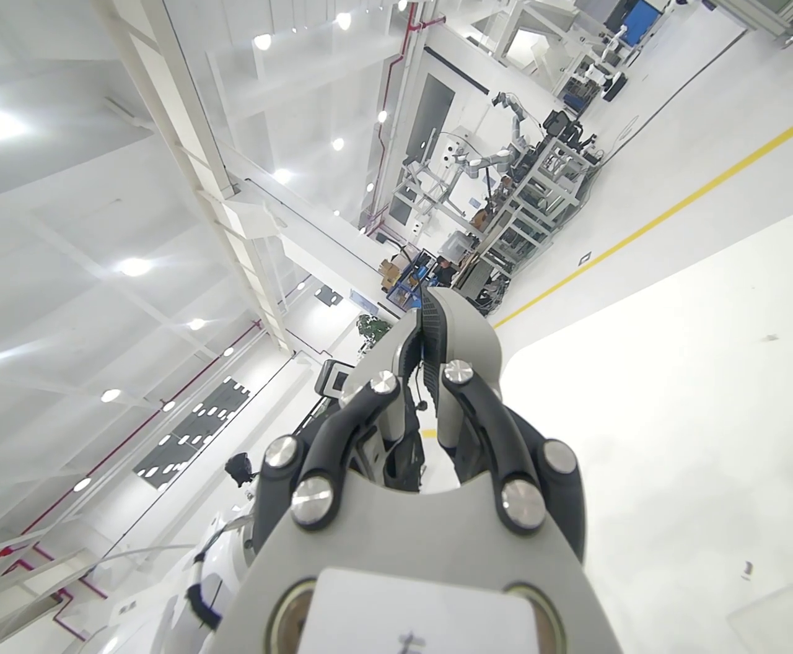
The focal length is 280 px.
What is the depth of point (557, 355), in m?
0.584
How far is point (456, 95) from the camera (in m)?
4.955
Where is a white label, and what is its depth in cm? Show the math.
Location: (359, 612)
Endpoints: (310, 611), (532, 611)
Span in the image = 532 - 310 = 222 px
Real span ≈ 3.6 cm
Distance from the camera = focal length * real span / span in the image = 280 * 3.6 / 222 = 4.5 cm
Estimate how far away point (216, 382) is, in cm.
572.0
